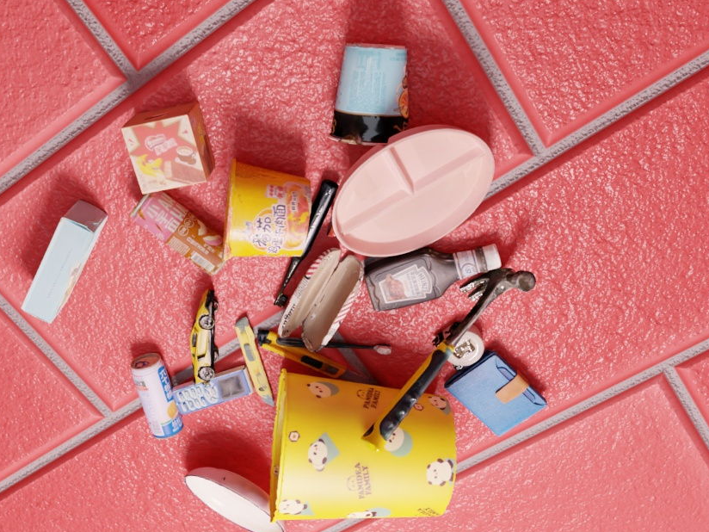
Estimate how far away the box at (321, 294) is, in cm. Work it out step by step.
Edge pixels: (357, 257), (305, 347)
Physical size ≈ 15.3 cm
Size in pixels = √((357 − 305)² + (347 − 257)²) = 104 px
Focal length ≈ 790 px
Depth = focal length × physical size / size in pixels = 790 × 15.3 / 104 = 116.2 cm
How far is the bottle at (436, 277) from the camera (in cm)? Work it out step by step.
Edge pixels: (366, 287), (500, 261)
Physical size ≈ 19.9 cm
Size in pixels = √((500 − 366)² + (287 − 261)²) = 136 px
Depth = focal length × physical size / size in pixels = 790 × 19.9 / 136 = 115.6 cm
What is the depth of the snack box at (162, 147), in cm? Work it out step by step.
Edge pixels: (129, 158), (207, 138)
Physical size ≈ 10.9 cm
Size in pixels = √((207 − 129)² + (158 − 138)²) = 81 px
Depth = focal length × physical size / size in pixels = 790 × 10.9 / 81 = 106.3 cm
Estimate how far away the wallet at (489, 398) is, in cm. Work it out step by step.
Edge pixels: (467, 366), (523, 421)
Physical size ≈ 12.4 cm
Size in pixels = √((523 − 467)² + (421 − 366)²) = 78 px
Depth = focal length × physical size / size in pixels = 790 × 12.4 / 78 = 125.6 cm
